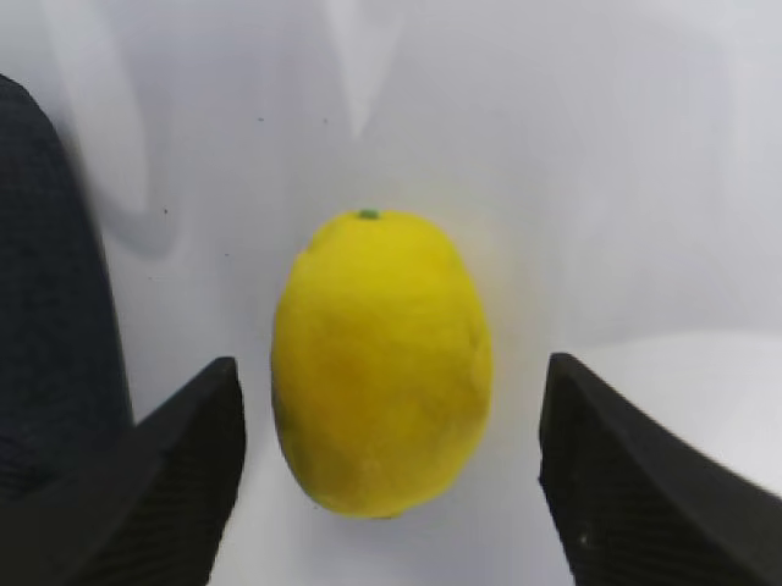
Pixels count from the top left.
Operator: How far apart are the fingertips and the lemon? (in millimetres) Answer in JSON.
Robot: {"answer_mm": 13}
